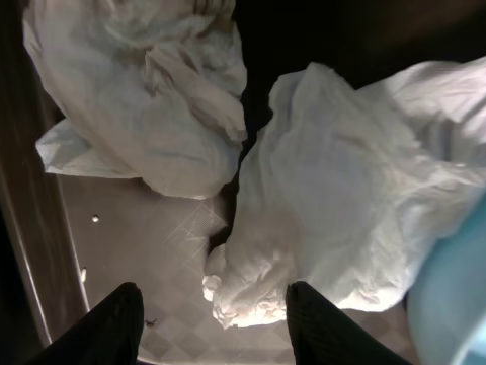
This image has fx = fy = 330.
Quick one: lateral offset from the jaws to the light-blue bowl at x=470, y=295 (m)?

0.074m right

